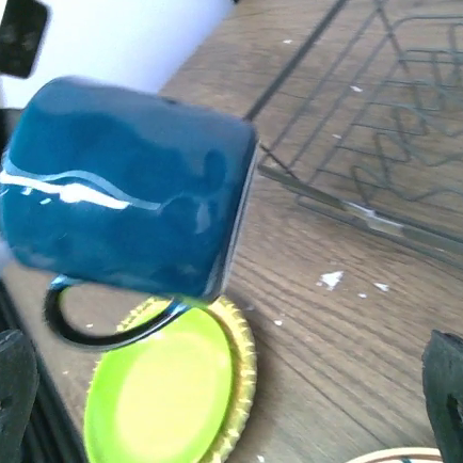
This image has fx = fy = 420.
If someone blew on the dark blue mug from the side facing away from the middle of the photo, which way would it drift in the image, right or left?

Right

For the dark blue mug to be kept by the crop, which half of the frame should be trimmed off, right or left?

Right

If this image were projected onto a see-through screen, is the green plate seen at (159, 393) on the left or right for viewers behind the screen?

Right

